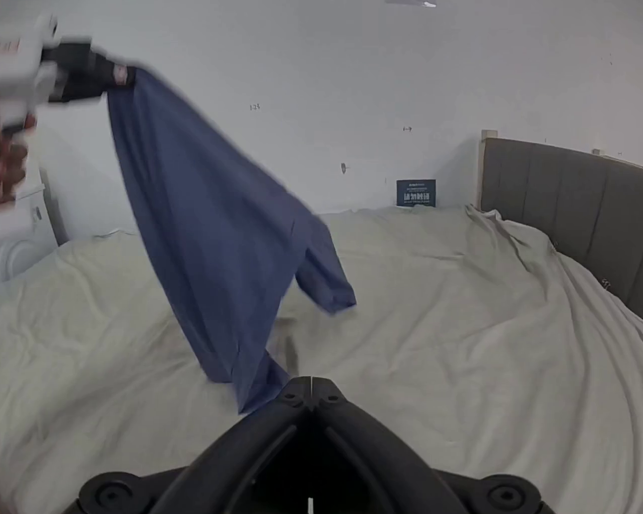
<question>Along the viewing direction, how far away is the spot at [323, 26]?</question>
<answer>~0.880 metres.</answer>
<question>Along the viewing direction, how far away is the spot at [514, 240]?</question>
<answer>~0.672 metres.</answer>
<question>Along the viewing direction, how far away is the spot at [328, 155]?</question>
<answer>~1.098 metres.</answer>
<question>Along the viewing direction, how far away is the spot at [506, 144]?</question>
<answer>~0.807 metres.</answer>
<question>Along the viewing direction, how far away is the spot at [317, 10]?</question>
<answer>~0.847 metres.</answer>
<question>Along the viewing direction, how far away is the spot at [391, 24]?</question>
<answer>~0.867 metres.</answer>
